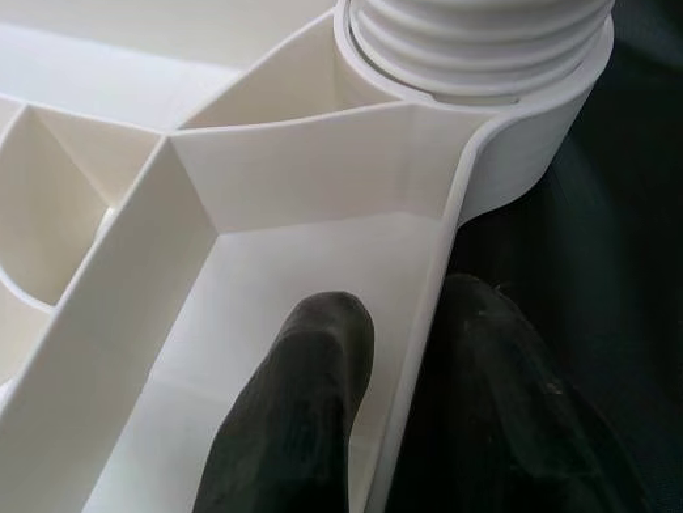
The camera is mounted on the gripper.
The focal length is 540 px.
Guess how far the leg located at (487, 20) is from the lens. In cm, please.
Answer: 8.0 centimeters
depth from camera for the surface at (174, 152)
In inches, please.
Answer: 4.5 inches
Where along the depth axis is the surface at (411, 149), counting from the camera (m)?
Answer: 0.106 meters
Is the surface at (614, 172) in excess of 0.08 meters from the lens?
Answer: Yes
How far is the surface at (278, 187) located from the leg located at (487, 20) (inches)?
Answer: 2.3 inches
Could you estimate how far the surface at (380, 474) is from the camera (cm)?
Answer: 6.5 centimeters
